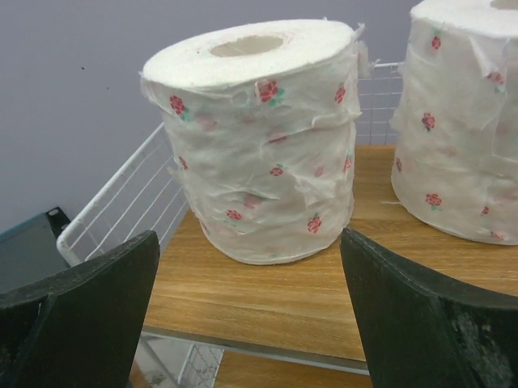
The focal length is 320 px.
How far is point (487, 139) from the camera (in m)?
0.143
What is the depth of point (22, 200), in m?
0.437
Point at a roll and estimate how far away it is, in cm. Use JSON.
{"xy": [256, 100], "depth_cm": 12.8}
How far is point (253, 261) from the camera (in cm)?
19.3
